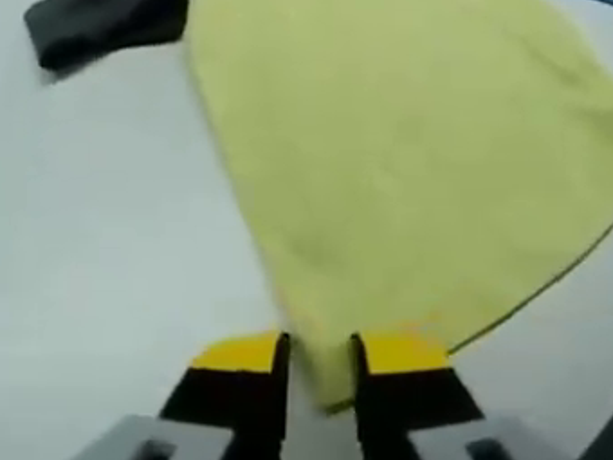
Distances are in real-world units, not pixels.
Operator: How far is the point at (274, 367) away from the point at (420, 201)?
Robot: Approximately 10.0 cm
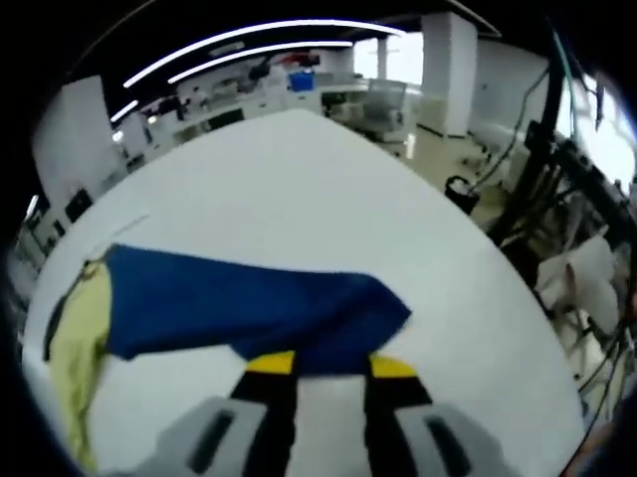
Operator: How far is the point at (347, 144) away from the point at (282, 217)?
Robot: Approximately 23.8 cm
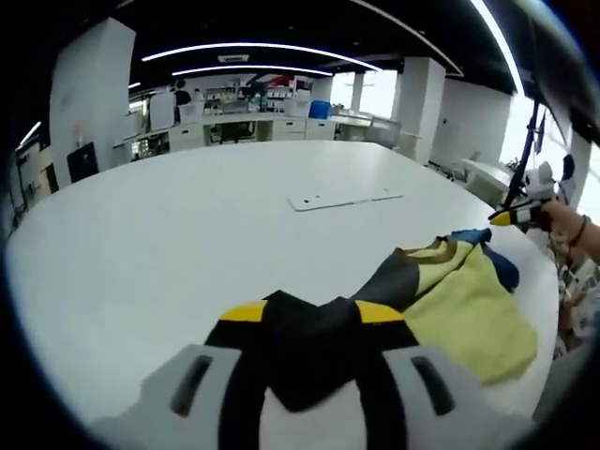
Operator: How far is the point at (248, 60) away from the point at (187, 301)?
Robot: Approximately 708.6 cm
